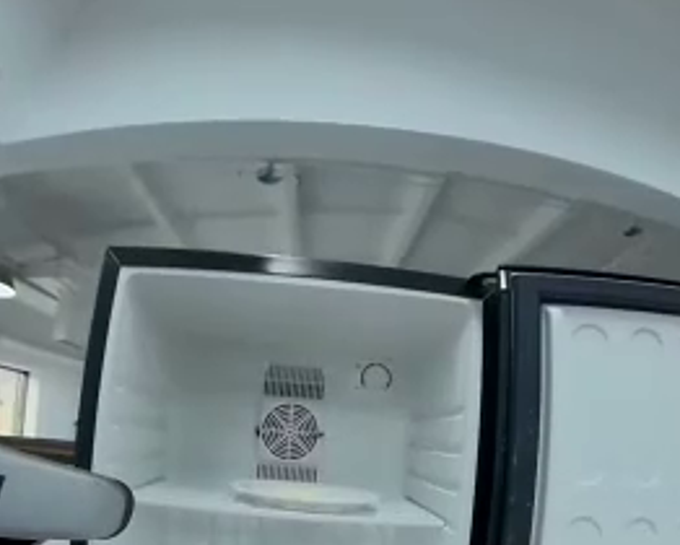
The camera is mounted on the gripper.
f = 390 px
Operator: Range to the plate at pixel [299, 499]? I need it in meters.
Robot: 0.353
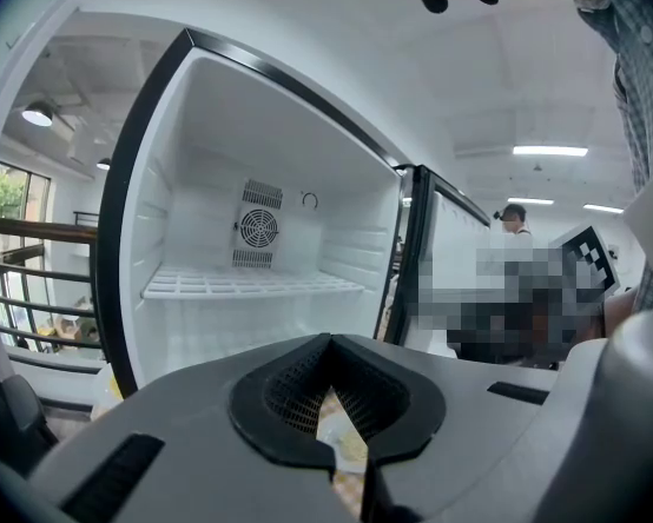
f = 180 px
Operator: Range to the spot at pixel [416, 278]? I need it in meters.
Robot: 0.313
